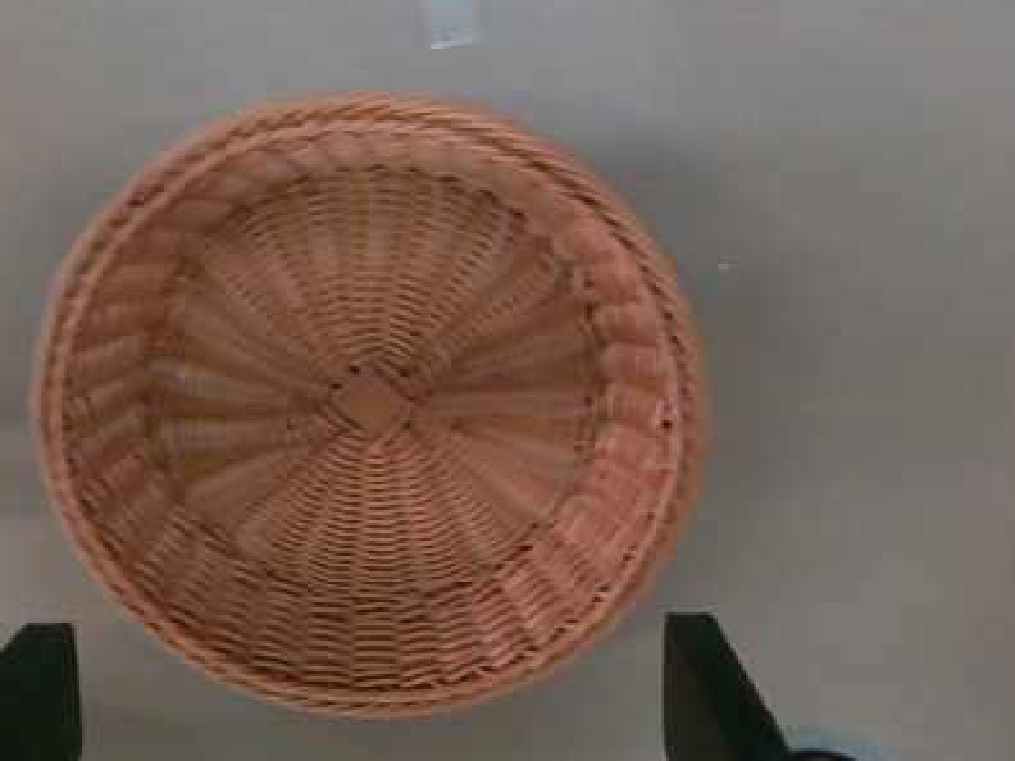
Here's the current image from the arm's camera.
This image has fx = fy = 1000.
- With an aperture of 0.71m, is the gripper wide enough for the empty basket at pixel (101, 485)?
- yes
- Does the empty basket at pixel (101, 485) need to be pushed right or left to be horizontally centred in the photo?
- right
